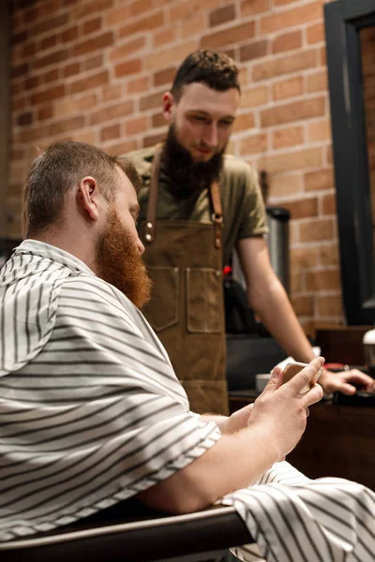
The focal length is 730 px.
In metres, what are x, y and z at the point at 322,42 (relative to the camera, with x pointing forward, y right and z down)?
(2.86, 0.53, -0.94)

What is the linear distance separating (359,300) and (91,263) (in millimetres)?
1654

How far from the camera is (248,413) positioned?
1309 mm

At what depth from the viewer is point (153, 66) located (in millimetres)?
3473

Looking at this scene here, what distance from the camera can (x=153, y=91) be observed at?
3459 millimetres

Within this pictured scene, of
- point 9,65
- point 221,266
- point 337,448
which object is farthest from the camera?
point 9,65

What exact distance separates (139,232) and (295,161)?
1035 millimetres

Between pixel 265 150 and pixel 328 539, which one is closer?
pixel 328 539

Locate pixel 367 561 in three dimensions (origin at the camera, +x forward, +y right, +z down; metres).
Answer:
(0.96, 0.24, 0.37)

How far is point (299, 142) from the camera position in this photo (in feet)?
9.57

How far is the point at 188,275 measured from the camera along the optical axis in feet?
7.21

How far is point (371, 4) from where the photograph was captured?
2629 mm

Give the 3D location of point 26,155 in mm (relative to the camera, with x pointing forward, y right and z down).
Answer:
(4082, -903, -703)

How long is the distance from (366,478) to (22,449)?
1109 mm

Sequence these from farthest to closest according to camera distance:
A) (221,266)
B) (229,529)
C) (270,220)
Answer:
(270,220) > (221,266) > (229,529)

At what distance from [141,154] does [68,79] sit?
1821mm

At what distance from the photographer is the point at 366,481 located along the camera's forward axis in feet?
5.94

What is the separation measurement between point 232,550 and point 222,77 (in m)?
1.40

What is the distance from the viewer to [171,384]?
101 centimetres

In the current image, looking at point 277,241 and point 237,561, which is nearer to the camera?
point 237,561

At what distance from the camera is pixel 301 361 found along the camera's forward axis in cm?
214

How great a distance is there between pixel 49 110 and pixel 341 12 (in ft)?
6.04

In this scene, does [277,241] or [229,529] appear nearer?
[229,529]
